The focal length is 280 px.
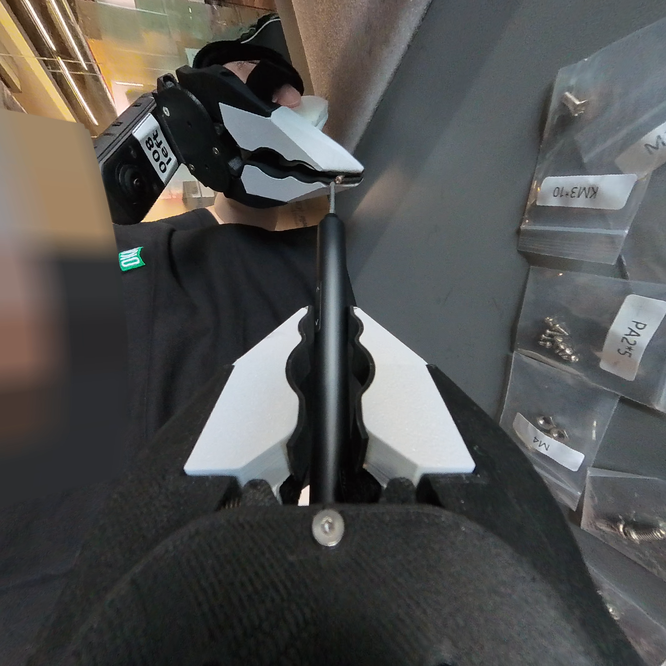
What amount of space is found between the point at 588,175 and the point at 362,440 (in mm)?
120

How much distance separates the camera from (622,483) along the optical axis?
0.353 ft

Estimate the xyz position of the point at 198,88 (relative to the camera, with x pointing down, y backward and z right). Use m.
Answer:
(-0.159, -0.182, -0.088)

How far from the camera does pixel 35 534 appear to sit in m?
0.197

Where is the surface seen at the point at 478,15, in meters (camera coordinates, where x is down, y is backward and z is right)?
(-0.140, -0.124, 0.064)

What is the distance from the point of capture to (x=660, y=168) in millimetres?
83

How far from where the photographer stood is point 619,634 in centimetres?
4.2

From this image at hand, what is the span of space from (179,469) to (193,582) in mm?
25

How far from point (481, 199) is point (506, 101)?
0.126ft

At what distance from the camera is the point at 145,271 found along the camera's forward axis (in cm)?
27.5

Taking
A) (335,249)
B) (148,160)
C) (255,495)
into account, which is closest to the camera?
(255,495)

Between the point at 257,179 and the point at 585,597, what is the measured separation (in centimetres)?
25.6

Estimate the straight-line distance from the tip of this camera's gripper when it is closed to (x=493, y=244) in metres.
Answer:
0.088

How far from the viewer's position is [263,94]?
0.188 m

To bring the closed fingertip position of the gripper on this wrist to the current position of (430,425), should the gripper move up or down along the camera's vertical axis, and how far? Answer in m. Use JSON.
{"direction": "down", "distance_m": 0.038}

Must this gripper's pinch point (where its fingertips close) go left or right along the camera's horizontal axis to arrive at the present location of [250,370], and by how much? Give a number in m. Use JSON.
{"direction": "left", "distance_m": 0.026}

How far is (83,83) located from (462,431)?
5190 millimetres

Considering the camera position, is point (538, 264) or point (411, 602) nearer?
point (411, 602)

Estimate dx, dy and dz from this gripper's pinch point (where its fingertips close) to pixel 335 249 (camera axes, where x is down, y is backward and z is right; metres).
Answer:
(-0.032, 0.004, 0.003)

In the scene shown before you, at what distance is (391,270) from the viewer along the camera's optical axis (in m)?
0.226

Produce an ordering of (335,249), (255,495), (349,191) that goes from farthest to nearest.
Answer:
(349,191) → (335,249) → (255,495)

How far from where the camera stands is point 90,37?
94.32 inches

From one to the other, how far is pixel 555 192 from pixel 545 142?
0.82 inches

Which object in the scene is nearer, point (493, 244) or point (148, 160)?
point (493, 244)

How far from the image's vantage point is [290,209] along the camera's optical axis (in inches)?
19.07

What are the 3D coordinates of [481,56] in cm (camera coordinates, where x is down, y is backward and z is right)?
(-12.5, -12.6, 6.7)

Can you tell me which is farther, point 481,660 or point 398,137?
point 398,137
